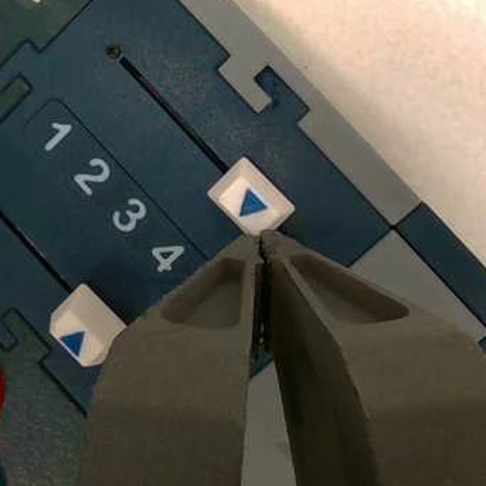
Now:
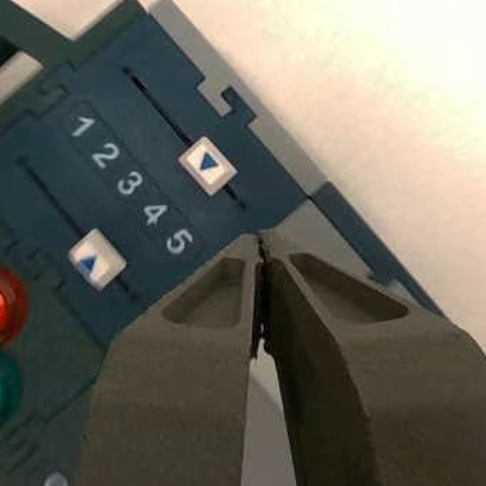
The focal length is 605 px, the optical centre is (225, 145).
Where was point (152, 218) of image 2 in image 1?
[164, 265]
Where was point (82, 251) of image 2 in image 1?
[67, 320]
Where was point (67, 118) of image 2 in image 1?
[34, 124]
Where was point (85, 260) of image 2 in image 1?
[71, 335]
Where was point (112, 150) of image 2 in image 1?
[101, 169]
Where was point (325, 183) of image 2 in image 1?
[414, 205]
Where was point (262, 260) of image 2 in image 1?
on the gripper
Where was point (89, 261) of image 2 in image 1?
[77, 336]
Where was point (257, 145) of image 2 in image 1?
[313, 153]
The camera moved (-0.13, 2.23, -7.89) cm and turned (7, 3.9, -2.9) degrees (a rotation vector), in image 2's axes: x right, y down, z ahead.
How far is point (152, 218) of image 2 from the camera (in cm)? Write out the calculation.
Same point in image 1: (164, 265)
Lens distortion: small
Without the rotation = (164, 265) rotated by (-7, -3.9, 2.9) degrees = (111, 341)
Disparity in y = 341 - 218 = 123 px
Pixels from centre = 341 - 145 = 196 px
Depth = (focal length * move down - pixels from centre * move ahead) / disparity = (605 * 2.23 - 196 * (-7.89)) / 123 = (1349.15 - (-1546.44)) / 123 = 2895.59 / 123 = 23.5 cm
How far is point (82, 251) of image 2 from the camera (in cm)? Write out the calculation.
Same point in image 1: (67, 320)
Lens distortion: small
Without the rotation = (67, 320) rotated by (-7, -3.9, 2.9) degrees = (3, 398)
Disparity in y = 398 - 251 = 147 px
Pixels from centre = 398 - 145 = 253 px
Depth = (focal length * move down - pixels from centre * move ahead) / disparity = (605 * 2.23 - 253 * (-7.89)) / 147 = (1349.15 - (-1996.17)) / 147 = 3345.32 / 147 = 22.8 cm
